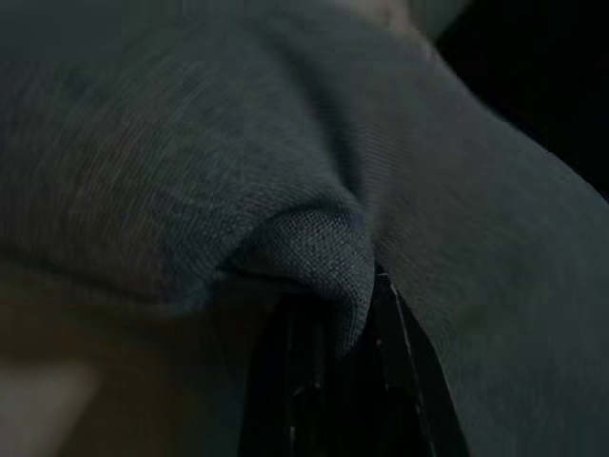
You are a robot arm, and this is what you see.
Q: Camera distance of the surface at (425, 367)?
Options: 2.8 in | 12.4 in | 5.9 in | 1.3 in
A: 2.8 in
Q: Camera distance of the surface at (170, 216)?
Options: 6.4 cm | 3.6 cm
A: 6.4 cm
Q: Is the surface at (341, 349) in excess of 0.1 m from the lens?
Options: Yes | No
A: No
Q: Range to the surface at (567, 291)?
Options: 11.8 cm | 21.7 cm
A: 11.8 cm
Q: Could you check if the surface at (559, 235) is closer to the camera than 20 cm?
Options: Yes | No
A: Yes
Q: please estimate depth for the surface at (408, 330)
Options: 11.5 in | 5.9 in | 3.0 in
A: 3.0 in
